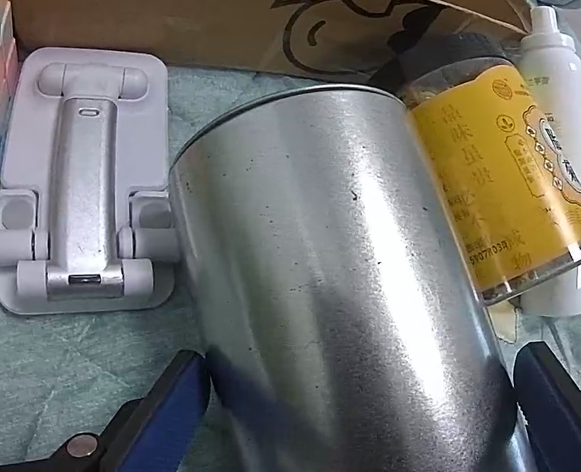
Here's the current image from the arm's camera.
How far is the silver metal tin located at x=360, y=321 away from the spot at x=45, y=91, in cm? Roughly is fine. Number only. 15
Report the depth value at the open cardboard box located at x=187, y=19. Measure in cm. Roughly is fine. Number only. 17
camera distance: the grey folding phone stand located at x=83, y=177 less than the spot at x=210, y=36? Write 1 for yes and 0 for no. 1
